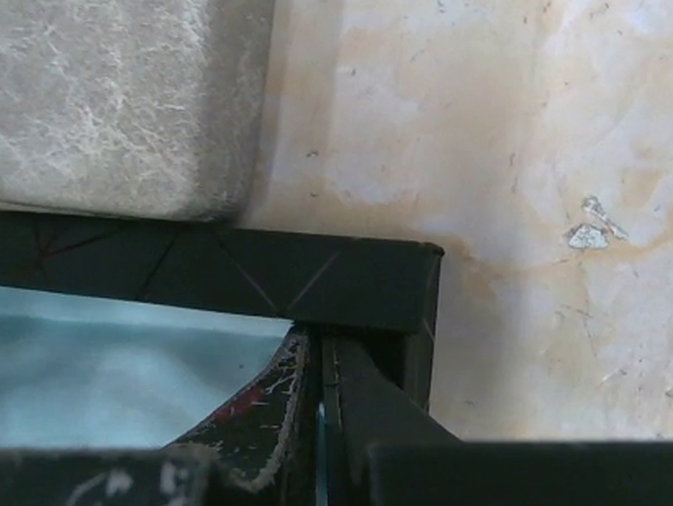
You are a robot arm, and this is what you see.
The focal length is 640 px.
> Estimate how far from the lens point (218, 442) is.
8.0cm
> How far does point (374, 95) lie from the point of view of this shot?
15.6cm
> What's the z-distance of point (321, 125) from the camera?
16.0cm
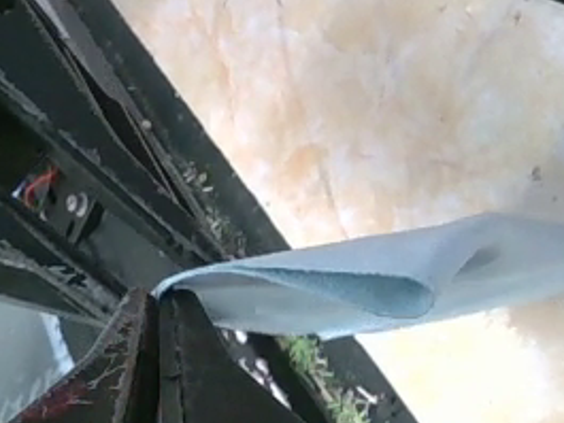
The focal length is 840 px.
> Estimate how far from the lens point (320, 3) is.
33.9cm
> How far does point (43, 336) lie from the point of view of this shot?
48.5cm
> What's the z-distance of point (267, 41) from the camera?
36.4cm
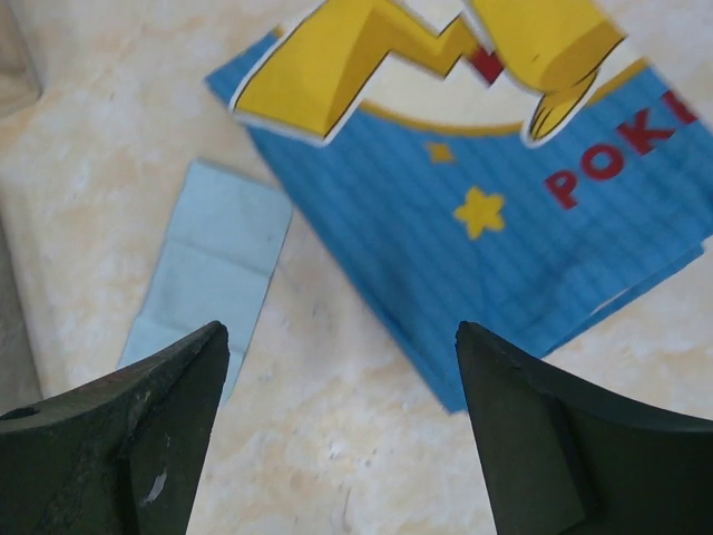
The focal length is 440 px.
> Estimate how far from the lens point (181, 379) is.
10.8cm
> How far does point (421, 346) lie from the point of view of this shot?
23.5cm
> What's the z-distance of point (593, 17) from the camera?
22.4cm
